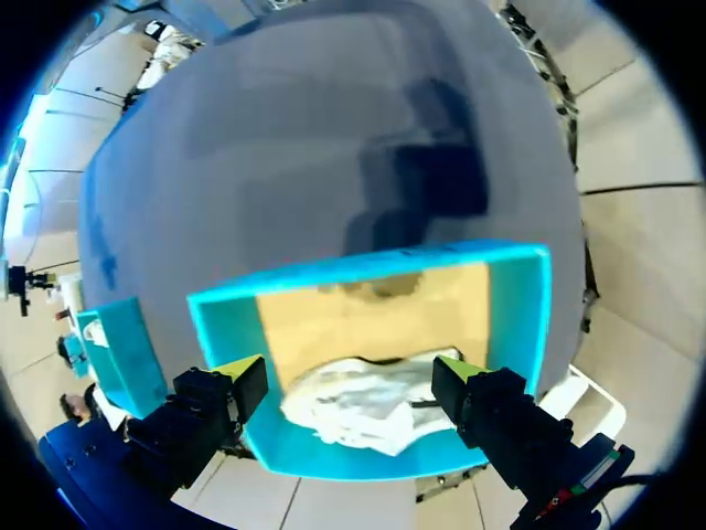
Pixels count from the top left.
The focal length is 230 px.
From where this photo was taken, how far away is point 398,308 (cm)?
32.5 centimetres
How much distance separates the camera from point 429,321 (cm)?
32.2 centimetres
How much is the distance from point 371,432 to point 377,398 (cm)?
5.0 centimetres
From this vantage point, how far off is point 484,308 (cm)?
30.8 centimetres
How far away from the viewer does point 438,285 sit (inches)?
12.3 inches
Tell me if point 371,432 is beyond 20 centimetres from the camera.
yes
